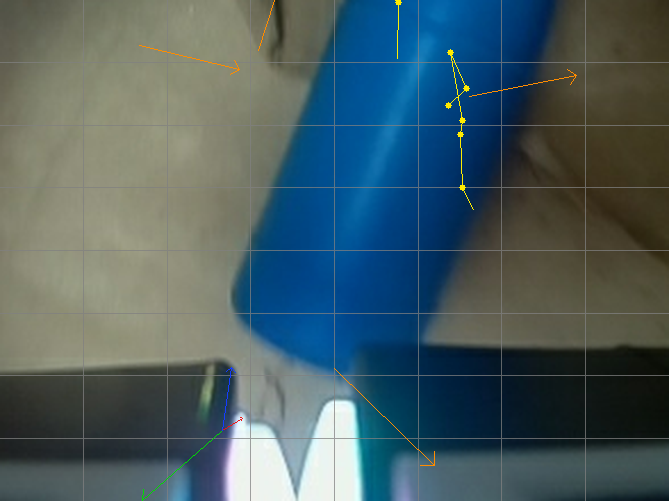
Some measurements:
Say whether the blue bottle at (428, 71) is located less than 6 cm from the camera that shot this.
no
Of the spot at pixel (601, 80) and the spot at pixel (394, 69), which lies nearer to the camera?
the spot at pixel (394, 69)
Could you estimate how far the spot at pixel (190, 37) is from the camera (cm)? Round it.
about 14 cm
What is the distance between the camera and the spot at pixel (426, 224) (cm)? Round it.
about 12 cm
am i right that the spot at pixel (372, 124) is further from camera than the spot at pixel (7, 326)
no
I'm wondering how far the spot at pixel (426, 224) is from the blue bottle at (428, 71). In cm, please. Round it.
about 2 cm
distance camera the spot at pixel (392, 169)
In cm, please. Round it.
about 11 cm
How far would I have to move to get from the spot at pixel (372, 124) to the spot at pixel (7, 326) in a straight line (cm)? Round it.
about 9 cm
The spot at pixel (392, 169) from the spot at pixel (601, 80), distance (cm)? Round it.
about 5 cm
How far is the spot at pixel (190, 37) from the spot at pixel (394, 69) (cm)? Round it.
about 5 cm
